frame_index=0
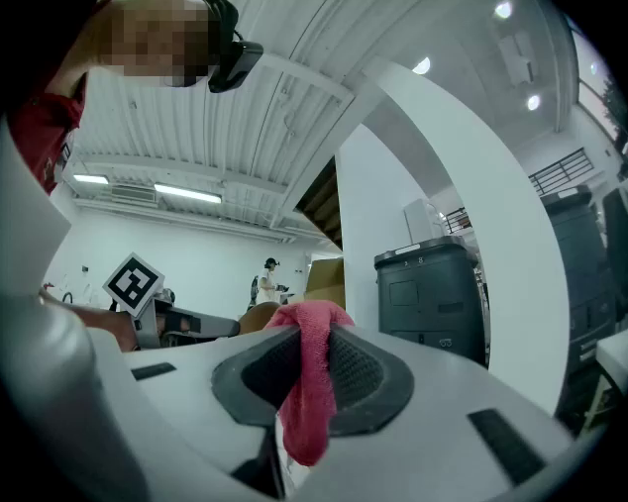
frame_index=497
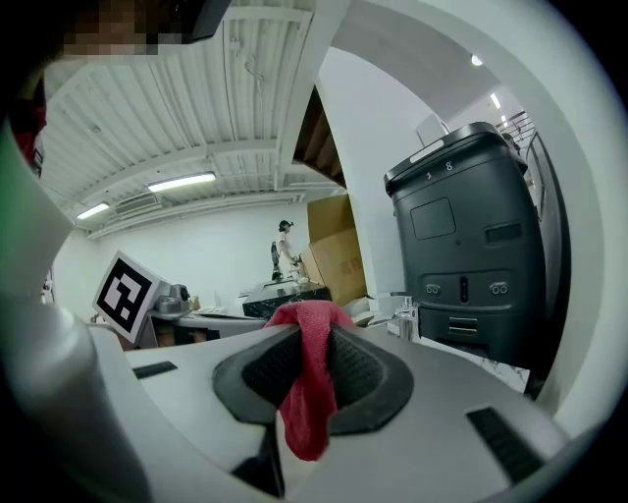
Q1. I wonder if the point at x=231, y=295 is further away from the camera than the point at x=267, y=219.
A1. no

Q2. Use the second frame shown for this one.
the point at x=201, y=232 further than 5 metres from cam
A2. no

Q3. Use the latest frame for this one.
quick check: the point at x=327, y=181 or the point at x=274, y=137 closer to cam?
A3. The point at x=274, y=137 is closest.

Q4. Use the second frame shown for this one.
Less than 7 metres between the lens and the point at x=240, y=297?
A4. yes

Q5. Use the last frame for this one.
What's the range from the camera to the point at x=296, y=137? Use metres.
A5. Roughly 1.79 metres from the viewpoint.

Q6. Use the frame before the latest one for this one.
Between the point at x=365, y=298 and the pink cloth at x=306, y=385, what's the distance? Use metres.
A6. I'd say 1.04 metres.

